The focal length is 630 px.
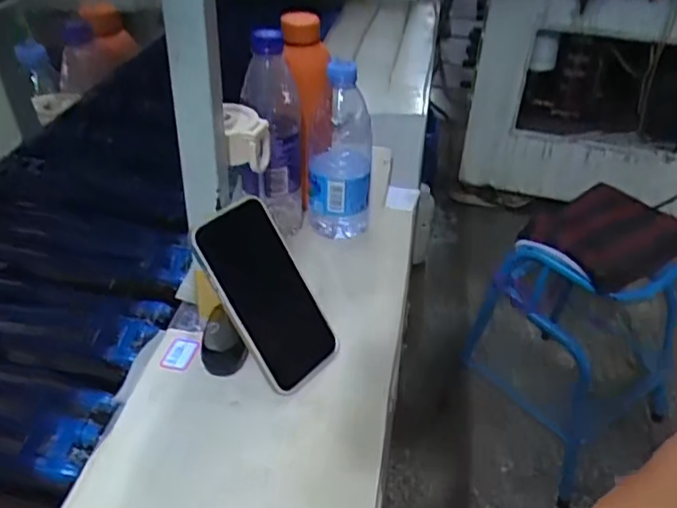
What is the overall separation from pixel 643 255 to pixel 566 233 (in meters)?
0.14

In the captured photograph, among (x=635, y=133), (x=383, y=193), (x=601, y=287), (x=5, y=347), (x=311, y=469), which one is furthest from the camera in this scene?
(x=635, y=133)

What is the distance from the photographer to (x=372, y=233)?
0.76m

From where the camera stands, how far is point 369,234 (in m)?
0.76

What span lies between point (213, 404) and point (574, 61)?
1946 mm

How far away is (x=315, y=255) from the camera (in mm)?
672

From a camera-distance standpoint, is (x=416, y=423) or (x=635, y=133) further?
(x=635, y=133)

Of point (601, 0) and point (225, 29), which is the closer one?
point (225, 29)

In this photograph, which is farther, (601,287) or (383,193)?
(601,287)

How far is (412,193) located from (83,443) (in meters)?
0.52

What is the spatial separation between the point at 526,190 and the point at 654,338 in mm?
907

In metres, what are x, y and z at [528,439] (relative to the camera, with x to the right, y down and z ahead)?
(0.400, 0.390, 1.320)

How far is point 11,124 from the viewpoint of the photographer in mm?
516

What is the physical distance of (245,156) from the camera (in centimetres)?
55.3

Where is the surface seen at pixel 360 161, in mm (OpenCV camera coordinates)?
(24, -102, 693)

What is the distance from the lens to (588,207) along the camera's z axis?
1.28 metres

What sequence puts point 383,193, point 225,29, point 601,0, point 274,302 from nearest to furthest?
1. point 274,302
2. point 225,29
3. point 383,193
4. point 601,0

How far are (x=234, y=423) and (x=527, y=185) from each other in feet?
6.42

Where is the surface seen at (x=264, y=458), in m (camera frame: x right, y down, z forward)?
(-0.057, 0.158, 0.484)

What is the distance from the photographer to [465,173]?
2.10 m

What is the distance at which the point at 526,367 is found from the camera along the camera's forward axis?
4.610 feet

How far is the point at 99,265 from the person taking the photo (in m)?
0.83

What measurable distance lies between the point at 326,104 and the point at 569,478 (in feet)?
3.31
